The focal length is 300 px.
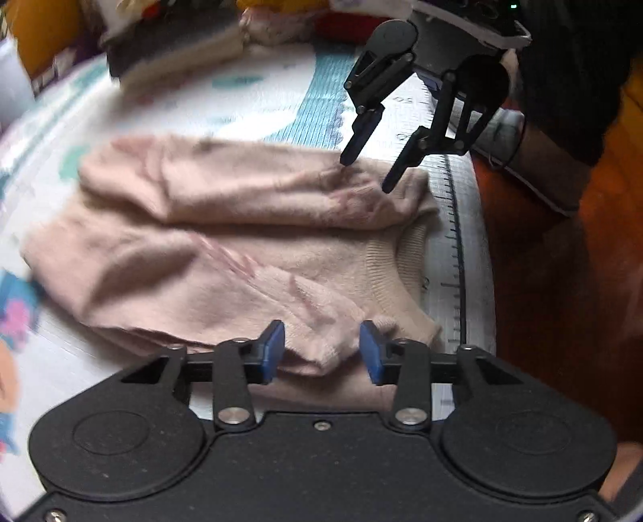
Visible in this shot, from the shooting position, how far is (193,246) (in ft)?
0.719

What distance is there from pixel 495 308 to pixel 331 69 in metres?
0.450

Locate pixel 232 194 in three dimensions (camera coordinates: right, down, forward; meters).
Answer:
(-0.079, -0.059, 0.248)

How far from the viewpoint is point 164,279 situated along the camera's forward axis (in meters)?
0.212

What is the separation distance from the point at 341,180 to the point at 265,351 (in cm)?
18.6

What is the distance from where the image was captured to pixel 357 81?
205 millimetres

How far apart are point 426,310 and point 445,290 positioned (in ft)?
0.087

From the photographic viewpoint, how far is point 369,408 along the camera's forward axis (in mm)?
183

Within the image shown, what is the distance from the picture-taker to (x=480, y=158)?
31.4cm

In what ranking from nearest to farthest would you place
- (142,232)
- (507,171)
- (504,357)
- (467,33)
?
(467,33) < (504,357) < (142,232) < (507,171)

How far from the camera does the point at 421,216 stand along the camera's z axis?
0.263 metres

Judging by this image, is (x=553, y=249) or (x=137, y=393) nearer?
(x=137, y=393)

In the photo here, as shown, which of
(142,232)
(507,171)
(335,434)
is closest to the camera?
(335,434)

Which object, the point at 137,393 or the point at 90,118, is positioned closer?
the point at 137,393

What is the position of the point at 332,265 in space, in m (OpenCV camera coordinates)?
(0.008, 0.004, 0.239)

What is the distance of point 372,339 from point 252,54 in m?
0.620

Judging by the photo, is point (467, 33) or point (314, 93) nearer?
point (467, 33)

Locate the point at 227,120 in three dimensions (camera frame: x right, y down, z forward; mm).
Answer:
(-134, -197, 366)

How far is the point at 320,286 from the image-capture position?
0.218m

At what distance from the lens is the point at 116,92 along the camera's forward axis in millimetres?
483

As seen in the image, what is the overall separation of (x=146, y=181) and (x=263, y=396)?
25.4 centimetres

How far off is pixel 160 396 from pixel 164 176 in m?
0.267

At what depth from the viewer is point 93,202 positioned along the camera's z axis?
0.279 meters
